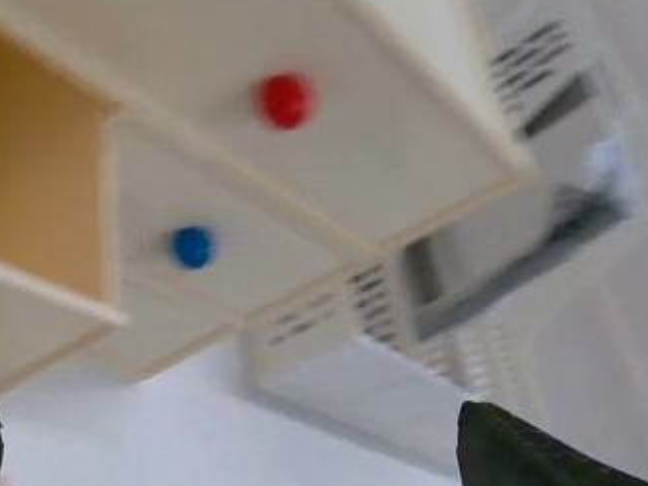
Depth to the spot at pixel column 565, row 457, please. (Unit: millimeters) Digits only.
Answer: 109
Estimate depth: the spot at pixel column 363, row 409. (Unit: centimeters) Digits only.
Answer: 58.3
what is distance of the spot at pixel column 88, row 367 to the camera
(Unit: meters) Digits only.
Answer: 0.410
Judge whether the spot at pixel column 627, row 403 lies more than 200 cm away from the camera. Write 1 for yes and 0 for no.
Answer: 0
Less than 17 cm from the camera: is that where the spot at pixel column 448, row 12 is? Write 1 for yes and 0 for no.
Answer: 0
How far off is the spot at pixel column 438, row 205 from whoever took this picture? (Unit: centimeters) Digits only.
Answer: 34.7
